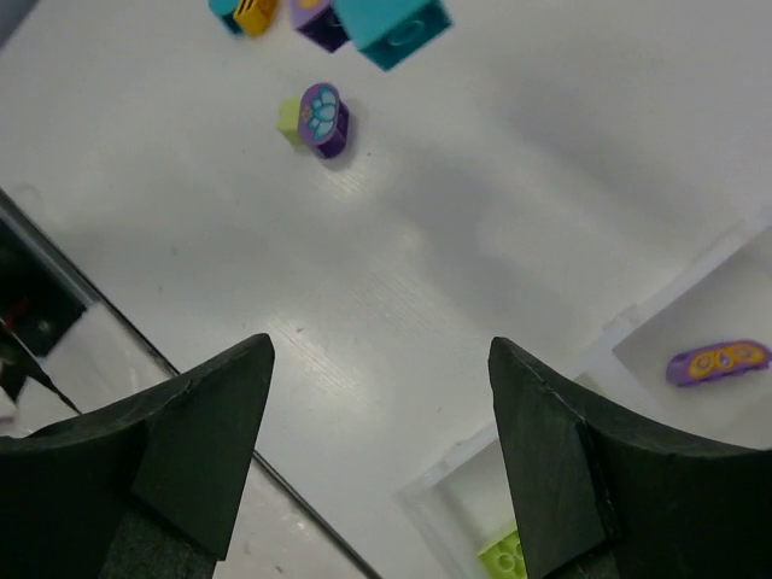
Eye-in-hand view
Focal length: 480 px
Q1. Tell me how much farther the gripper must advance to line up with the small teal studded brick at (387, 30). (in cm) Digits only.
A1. 8.3

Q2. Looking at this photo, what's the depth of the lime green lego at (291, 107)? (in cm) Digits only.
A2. 44.6

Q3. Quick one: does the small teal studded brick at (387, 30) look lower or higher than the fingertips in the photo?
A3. higher

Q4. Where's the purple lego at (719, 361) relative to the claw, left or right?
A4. right

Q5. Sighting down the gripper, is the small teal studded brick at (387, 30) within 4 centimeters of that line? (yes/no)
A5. no

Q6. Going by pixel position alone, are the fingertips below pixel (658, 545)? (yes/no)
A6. no

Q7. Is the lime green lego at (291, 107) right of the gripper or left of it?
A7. left

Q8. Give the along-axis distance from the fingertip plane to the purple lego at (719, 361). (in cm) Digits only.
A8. 9.1

